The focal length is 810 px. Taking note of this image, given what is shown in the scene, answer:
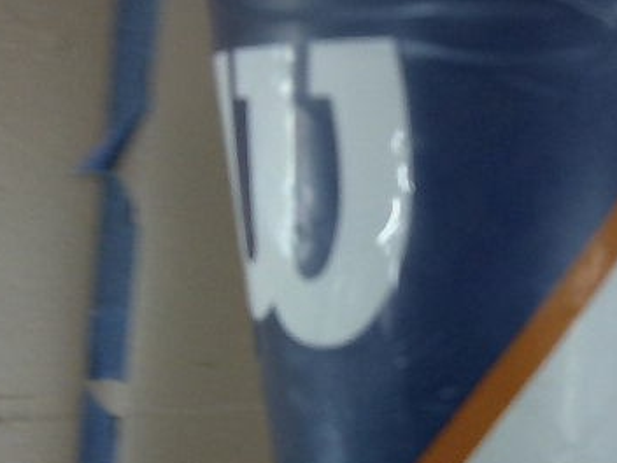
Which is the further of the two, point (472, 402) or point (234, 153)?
point (234, 153)

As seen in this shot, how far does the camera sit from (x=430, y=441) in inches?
3.56

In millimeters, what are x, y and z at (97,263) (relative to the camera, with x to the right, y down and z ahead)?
(-51, 8, 205)

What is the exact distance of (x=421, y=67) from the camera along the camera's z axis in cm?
8.5

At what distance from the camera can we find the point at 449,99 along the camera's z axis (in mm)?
85

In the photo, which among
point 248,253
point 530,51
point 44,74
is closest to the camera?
point 530,51

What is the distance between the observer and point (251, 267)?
111 mm

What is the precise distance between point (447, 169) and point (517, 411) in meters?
0.028

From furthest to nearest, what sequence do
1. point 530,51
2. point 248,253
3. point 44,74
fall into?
point 44,74 → point 248,253 → point 530,51

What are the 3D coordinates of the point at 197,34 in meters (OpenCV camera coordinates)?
(-0.025, -0.045, 0.194)

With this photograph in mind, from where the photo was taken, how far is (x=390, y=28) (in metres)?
0.086

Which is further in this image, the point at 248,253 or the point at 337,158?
the point at 248,253

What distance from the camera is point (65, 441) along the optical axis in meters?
0.214

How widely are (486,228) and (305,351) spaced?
0.093 ft

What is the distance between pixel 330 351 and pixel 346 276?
1.0 centimetres

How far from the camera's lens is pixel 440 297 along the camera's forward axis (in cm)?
8.8

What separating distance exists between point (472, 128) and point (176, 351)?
0.137 m

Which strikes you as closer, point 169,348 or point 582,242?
point 582,242

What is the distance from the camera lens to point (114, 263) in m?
0.205

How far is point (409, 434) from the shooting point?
92mm

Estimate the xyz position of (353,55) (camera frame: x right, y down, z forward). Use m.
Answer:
(0.005, -0.019, 0.089)

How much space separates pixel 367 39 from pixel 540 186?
0.080 ft

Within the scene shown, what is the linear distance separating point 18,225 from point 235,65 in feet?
0.401
